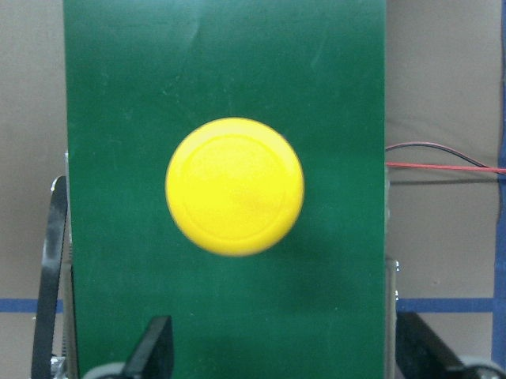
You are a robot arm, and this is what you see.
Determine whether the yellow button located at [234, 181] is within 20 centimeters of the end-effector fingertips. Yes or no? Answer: Yes.
